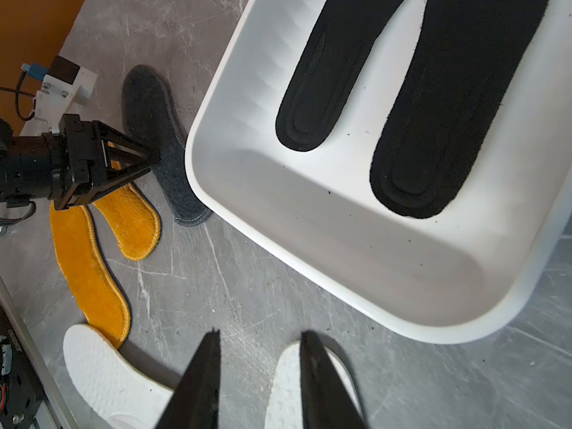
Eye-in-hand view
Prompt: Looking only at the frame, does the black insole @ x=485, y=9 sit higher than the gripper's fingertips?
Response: Yes.

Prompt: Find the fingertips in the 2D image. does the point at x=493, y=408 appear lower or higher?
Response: The point at x=493, y=408 is lower in the 2D image.

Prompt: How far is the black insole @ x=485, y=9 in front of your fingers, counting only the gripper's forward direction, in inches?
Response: 8.2 inches from the fingertips.

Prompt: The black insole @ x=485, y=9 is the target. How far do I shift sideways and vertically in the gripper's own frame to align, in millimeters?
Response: Shift 172 millimeters to the right and 81 millimeters up.

